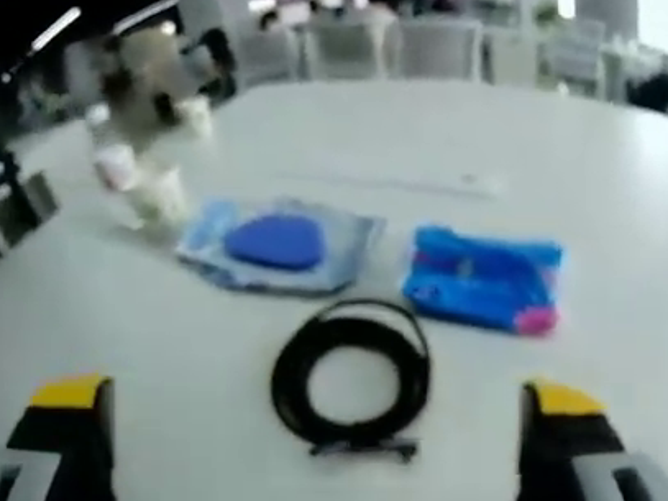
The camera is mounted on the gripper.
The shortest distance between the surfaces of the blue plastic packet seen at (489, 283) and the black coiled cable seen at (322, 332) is 1.3 centimetres.
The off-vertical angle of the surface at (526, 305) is 80 degrees.
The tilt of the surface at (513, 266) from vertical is 44 degrees.
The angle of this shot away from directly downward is 51 degrees.
